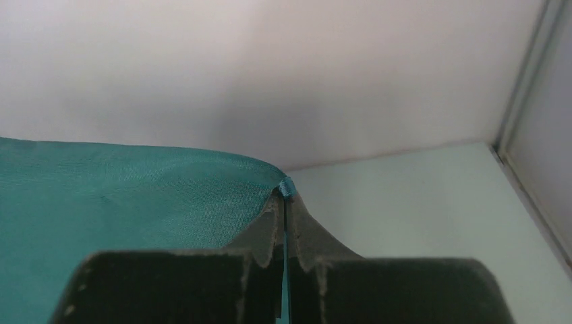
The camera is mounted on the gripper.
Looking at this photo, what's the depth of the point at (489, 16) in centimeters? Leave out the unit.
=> 47.1
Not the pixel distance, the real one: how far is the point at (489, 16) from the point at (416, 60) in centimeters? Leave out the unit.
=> 12.3
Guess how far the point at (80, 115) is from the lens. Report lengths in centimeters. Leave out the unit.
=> 65.8
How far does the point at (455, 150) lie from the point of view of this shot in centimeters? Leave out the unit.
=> 66.1
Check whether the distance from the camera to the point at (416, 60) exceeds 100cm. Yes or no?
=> No.
